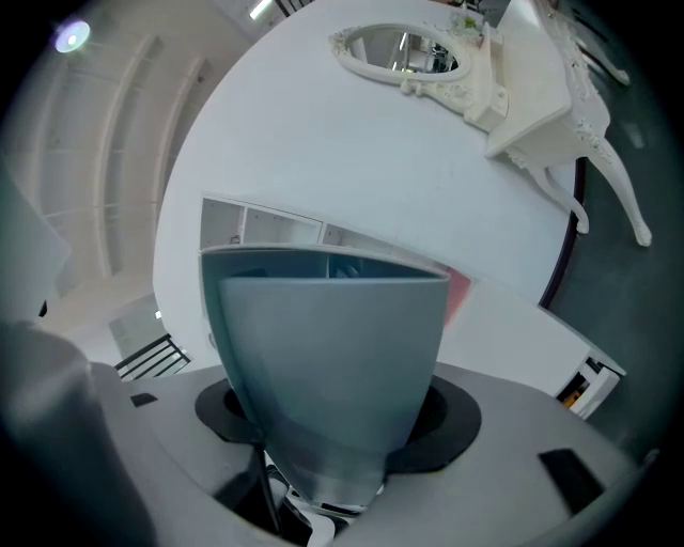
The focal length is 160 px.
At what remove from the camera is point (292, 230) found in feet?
2.495

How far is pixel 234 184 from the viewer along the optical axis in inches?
29.51

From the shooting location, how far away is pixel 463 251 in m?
0.569

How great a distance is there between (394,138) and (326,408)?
821 mm

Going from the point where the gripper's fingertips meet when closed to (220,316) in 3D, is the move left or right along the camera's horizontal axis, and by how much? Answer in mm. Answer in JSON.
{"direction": "left", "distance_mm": 41}

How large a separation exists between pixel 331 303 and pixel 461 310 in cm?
57.3

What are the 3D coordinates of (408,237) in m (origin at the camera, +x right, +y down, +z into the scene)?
(0.281, -0.150, 0.621)

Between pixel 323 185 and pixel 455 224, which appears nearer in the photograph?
pixel 455 224

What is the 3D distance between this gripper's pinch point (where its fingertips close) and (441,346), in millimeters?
550

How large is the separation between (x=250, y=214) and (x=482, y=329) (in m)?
0.867

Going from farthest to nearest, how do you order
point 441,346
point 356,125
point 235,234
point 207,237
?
1. point 235,234
2. point 207,237
3. point 356,125
4. point 441,346

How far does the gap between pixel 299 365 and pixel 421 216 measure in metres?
0.688

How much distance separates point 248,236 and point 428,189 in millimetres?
746

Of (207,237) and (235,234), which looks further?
(235,234)

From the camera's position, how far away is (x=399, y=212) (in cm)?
60.8

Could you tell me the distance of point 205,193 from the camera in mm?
558

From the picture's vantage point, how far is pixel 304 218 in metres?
0.482

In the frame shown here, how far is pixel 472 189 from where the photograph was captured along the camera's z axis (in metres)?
0.506

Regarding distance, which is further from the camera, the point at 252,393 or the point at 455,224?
the point at 455,224

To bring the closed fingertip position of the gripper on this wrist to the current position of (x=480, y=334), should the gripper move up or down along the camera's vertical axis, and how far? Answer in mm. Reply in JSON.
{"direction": "down", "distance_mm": 122}

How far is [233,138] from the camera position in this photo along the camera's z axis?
2.259ft

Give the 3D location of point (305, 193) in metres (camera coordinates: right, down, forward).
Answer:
(-0.159, -0.367, 0.680)

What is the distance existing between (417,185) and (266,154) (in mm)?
741

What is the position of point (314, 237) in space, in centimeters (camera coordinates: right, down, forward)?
(-12.0, -17.3, 74.4)

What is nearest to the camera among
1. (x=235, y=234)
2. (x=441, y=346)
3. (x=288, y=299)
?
(x=288, y=299)

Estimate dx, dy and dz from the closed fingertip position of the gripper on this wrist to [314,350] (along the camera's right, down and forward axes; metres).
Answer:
(-0.002, -0.025, -0.050)

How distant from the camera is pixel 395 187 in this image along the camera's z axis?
1.926 feet
